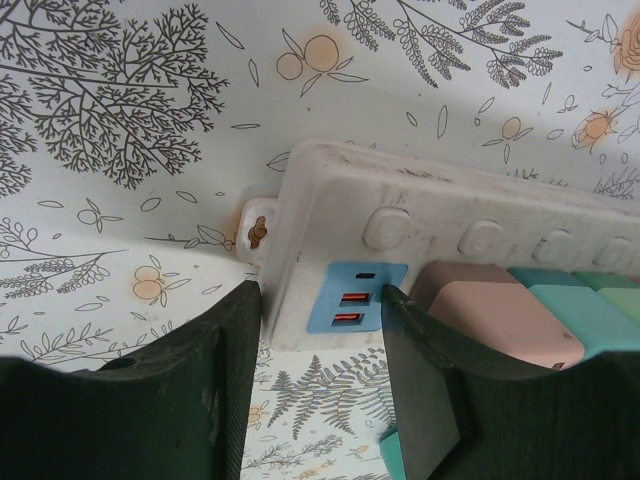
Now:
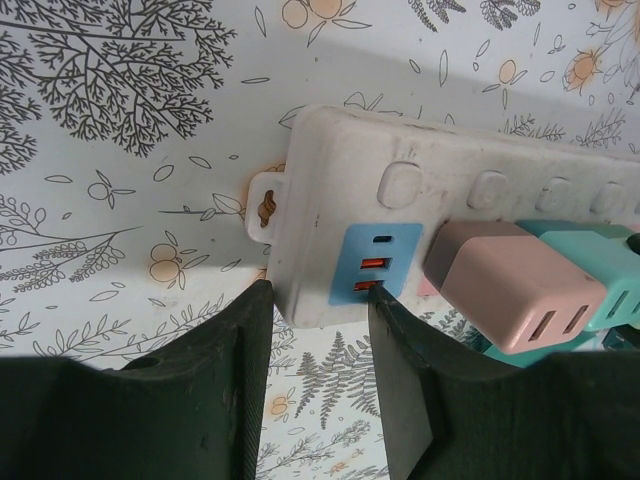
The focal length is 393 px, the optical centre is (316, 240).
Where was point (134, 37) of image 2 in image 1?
[128, 83]
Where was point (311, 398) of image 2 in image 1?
[284, 411]
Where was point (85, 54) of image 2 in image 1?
[80, 96]
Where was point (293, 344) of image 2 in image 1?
[269, 363]
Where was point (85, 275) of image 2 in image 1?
[72, 288]
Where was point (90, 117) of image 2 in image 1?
[83, 152]
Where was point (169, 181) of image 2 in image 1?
[155, 212]
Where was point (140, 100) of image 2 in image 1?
[131, 139]
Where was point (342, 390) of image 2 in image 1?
[316, 407]
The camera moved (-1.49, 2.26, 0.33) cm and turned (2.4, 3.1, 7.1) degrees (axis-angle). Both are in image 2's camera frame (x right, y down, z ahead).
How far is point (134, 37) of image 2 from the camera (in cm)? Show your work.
Same point in image 1: (128, 83)
Lens distortion: small
Corrected for the turn = (128, 83) rotated by (-2.4, -3.1, -7.1) degrees = (87, 123)
Parallax in y = 123 − 37 = 86 px
Pixels from centre = 123 − 240 = -117 px
Depth = (focal length × move down − pixels from centre × move ahead) ÷ parallax = (393 × 2.26 − (-117) × 0.33) ÷ 86 = (888.18 − (-38.61)) ÷ 86 = 926.79 ÷ 86 = 10.8 cm
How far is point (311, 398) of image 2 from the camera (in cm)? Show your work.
Same point in image 1: (284, 411)
Lens distortion: small
Corrected for the turn = (284, 411) rotated by (-2.4, -3.1, -7.1) degrees = (285, 436)
Parallax in y = 436 − 398 = 38 px
Pixels from centre = 436 − 240 = 196 px
Depth = (focal length × move down − pixels from centre × move ahead) ÷ parallax = (393 × 2.26 − 196 × 0.33) ÷ 38 = (888.18 − 64.68) ÷ 38 = 823.5 ÷ 38 = 21.7 cm
